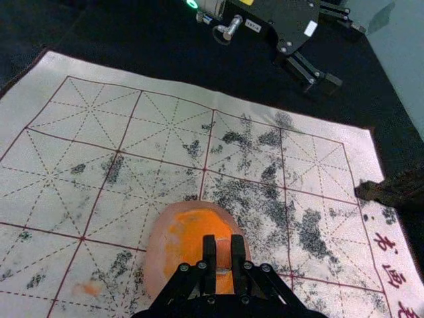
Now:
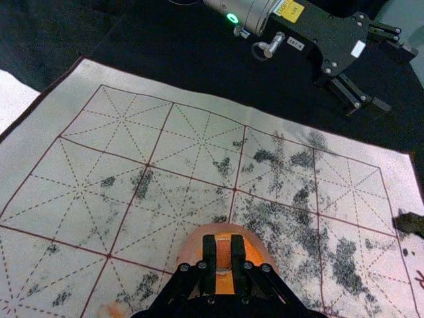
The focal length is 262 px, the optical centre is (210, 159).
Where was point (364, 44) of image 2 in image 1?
[316, 24]
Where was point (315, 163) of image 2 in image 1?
[281, 142]
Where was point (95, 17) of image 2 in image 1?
[61, 11]
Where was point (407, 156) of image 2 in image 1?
[368, 131]
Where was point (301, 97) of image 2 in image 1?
[267, 81]
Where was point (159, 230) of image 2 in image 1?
[132, 211]
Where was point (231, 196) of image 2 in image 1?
[201, 176]
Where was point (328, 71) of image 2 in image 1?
[284, 50]
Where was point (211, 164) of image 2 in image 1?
[181, 147]
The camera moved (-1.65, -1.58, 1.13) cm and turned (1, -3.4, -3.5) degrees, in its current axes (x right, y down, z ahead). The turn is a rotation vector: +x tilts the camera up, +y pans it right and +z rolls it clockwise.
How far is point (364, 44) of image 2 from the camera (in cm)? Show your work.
In image 1: (316, 24)
Lens distortion: small
With the camera's turn undone = (316, 24) rotated by (-1, 3.4, 3.5) degrees = (342, 33)
Parallax in x = 342 - 364 = -22 px
Pixels from centre = 342 - 210 = 132 px
Depth = (focal length * move right - pixels from centre * move ahead) / parallax = (262 * (-1.65) - 132 * 1.13) / (-22) = (-432.3 - 149.16) / (-22) = -581.46 / (-22) = 26.4 cm
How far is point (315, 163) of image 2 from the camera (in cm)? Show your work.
In image 1: (281, 142)
Lens distortion: small
With the camera's turn undone = (281, 142) rotated by (-1, 3.4, 3.5) degrees = (299, 151)
Parallax in x = 299 - 315 = -16 px
Pixels from centre = 299 - 210 = 89 px
Depth = (focal length * move right - pixels from centre * move ahead) / parallax = (262 * (-1.65) - 89 * 1.13) / (-16) = (-432.3 - 100.57) / (-16) = -532.87 / (-16) = 33.3 cm
